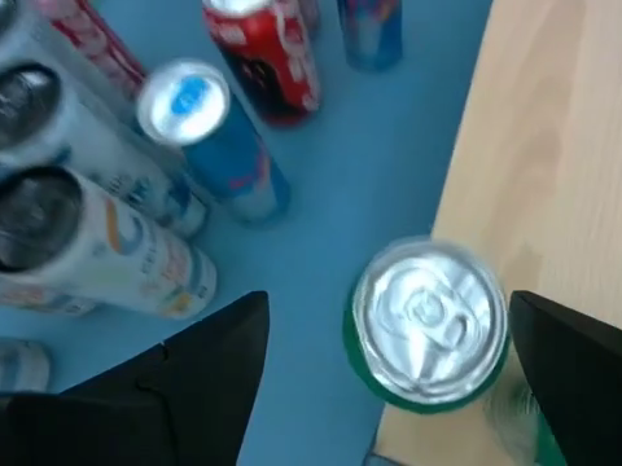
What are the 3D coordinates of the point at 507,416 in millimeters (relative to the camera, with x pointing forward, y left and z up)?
(232, -114, -107)

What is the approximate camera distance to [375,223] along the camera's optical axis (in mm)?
329

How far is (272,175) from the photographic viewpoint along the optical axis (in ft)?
1.008

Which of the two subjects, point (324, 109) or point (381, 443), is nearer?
point (381, 443)

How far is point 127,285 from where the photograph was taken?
0.775 feet

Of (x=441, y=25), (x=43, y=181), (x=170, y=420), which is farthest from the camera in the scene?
(x=441, y=25)

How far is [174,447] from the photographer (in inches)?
2.50

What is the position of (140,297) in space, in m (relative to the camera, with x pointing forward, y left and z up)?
(0.253, 0.098, -0.037)

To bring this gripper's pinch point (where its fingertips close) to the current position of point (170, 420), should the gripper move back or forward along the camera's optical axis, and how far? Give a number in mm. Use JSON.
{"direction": "back", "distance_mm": 46}

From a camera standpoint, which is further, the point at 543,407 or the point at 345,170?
the point at 345,170

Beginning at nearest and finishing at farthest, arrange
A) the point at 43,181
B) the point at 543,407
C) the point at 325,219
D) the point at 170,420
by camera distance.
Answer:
the point at 170,420 < the point at 543,407 < the point at 43,181 < the point at 325,219

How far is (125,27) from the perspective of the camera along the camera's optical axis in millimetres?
442

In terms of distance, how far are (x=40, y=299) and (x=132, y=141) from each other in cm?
12.7

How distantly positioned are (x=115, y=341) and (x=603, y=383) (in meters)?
0.342

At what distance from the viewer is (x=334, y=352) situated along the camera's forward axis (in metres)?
0.304

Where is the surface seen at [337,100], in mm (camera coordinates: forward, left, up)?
(370, -24, 117)

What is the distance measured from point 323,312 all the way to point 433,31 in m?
0.272

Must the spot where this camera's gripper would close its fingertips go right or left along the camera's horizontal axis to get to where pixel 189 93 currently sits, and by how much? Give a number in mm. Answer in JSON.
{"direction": "left", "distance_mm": 84}

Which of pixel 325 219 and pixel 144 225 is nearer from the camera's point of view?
pixel 144 225

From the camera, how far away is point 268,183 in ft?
0.993

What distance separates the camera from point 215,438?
0.077 metres

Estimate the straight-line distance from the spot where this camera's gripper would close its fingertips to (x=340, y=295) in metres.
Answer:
0.211

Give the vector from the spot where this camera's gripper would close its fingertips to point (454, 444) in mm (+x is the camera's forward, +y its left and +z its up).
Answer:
(126, -62, -103)

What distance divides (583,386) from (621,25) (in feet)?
1.109

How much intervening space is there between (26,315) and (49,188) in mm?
210

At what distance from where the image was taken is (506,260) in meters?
0.256

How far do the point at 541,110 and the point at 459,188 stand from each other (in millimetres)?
84
